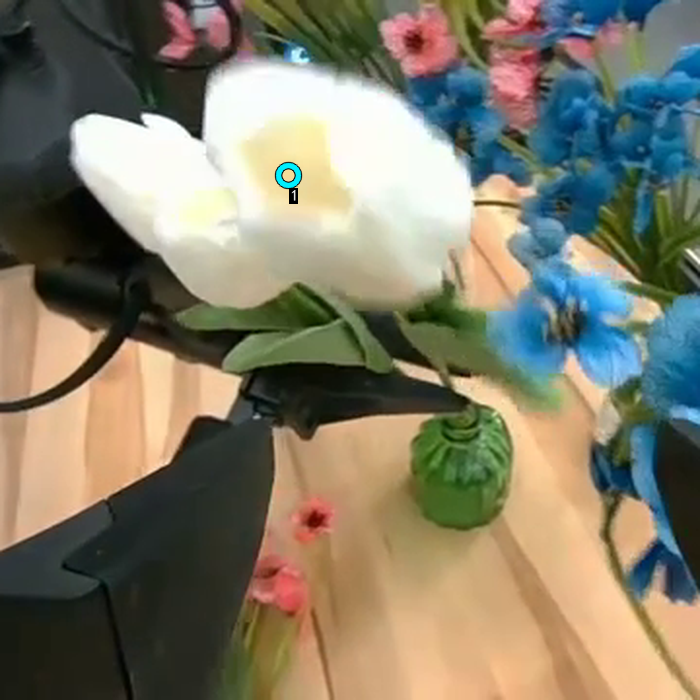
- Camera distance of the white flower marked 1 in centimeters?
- Approximately 15.8 centimetres
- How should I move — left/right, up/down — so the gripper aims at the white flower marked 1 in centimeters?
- 4.3 centimetres left / 3.9 centimetres up
